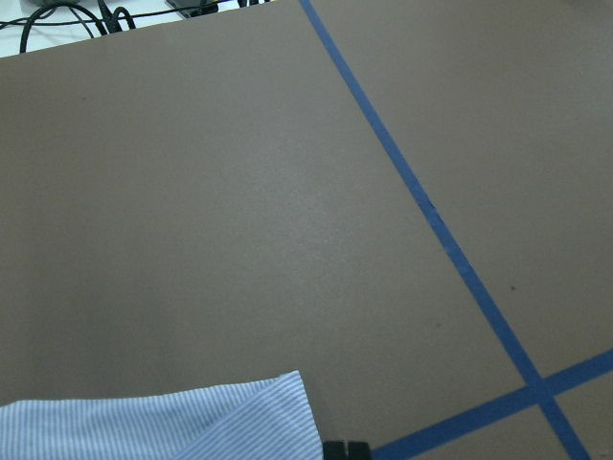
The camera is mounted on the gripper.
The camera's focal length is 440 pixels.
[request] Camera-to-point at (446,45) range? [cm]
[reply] about 40 centimetres
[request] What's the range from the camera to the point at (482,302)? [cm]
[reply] about 27 centimetres
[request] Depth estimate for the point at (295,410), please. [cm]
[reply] about 23 centimetres
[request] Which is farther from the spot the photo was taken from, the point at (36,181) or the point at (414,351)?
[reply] the point at (36,181)
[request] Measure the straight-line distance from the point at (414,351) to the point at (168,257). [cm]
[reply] about 16 centimetres
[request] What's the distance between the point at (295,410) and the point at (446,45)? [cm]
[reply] about 34 centimetres
